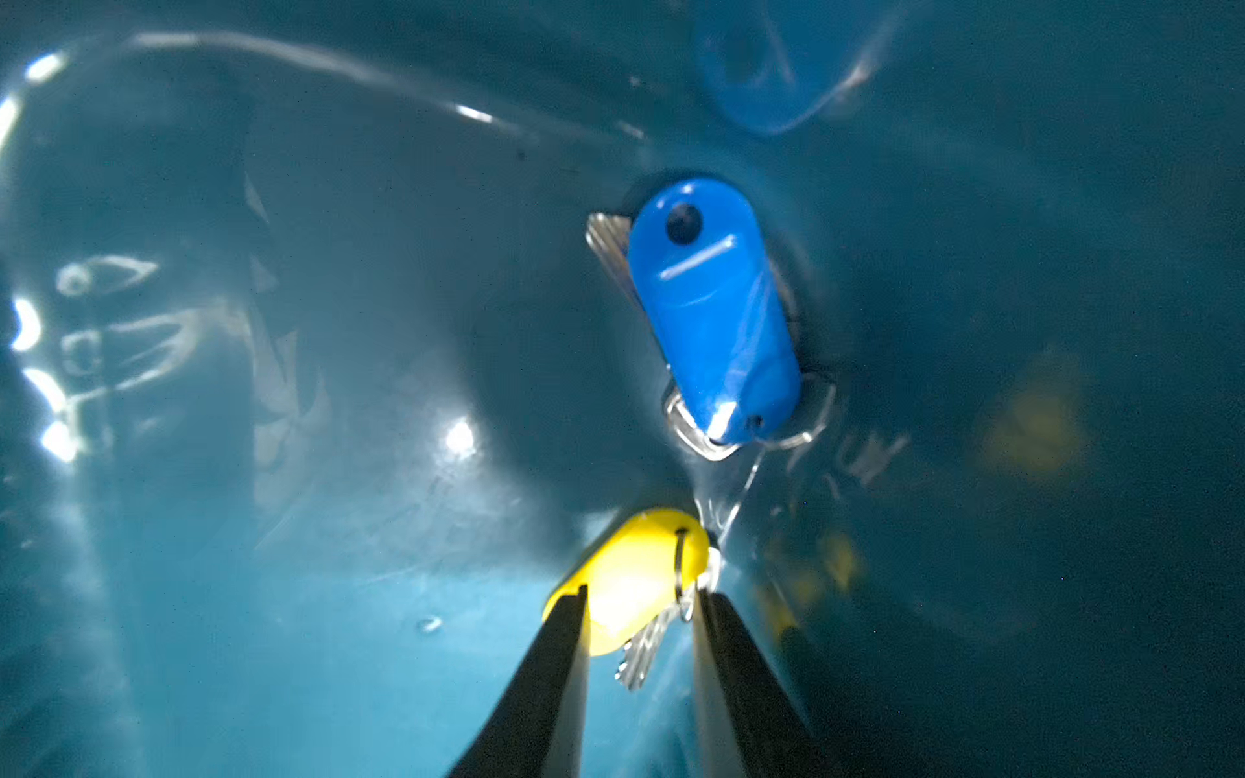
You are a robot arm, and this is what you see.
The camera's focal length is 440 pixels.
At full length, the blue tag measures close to five centimetres.
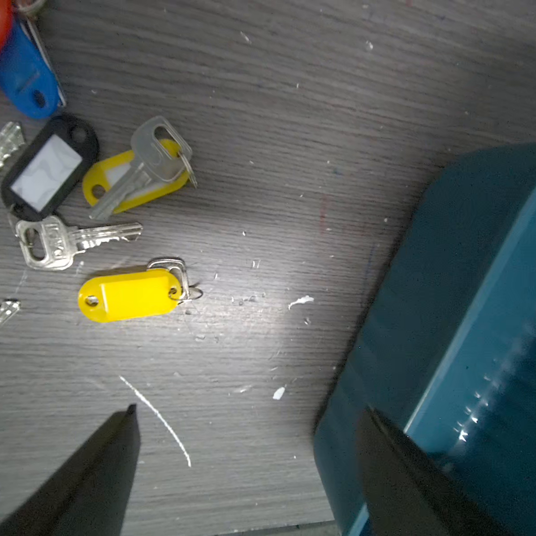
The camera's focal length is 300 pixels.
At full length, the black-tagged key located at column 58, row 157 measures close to five centimetres.
